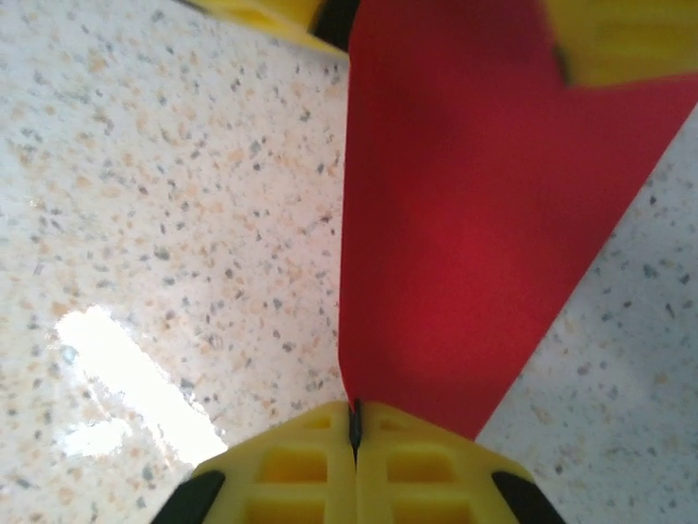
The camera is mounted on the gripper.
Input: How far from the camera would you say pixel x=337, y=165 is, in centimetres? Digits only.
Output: 12.7
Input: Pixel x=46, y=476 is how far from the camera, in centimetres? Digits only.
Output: 11.6
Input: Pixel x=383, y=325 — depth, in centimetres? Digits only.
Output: 11.7
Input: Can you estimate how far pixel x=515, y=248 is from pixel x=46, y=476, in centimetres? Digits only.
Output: 14.4
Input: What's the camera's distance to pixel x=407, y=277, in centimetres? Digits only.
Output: 11.8
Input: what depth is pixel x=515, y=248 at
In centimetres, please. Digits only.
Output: 12.0
